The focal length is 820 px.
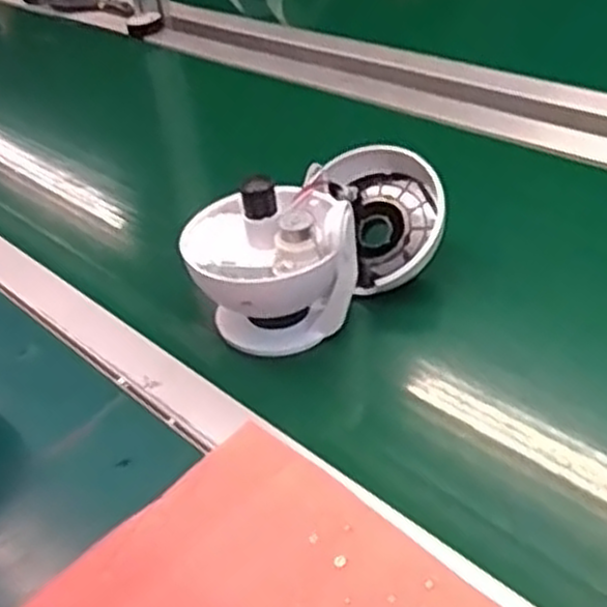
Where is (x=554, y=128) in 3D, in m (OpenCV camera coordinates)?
(0.245, -0.172, 0.831)

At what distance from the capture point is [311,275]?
1.788 ft

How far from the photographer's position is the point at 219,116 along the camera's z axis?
1.307 meters

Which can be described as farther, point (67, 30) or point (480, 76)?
point (67, 30)

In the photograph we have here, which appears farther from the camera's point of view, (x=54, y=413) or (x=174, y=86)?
(x=174, y=86)

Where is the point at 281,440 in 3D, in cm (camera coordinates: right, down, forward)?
(-1.4, 8.3, 49.7)

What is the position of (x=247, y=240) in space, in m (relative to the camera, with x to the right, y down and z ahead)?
(-0.040, -0.044, 0.573)

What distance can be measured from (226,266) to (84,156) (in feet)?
2.912

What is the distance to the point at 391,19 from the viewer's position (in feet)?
7.068

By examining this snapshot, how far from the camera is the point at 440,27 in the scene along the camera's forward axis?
2.229 meters

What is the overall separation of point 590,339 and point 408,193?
0.810 feet

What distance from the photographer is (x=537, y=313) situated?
32.55 inches

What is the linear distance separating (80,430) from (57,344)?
0.094 m

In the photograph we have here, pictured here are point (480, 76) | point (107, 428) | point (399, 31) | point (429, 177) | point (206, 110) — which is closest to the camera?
point (107, 428)

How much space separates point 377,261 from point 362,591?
27.9cm

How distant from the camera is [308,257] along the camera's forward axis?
21.40 inches

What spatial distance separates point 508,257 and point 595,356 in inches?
5.77

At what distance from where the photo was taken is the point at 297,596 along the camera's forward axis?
0.421 m

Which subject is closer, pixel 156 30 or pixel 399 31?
pixel 156 30

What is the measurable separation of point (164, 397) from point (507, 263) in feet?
1.436

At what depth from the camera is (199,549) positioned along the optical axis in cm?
44.6

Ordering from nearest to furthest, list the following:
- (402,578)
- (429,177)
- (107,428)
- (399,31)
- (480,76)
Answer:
(402,578) < (107,428) < (429,177) < (480,76) < (399,31)

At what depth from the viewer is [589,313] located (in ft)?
2.578
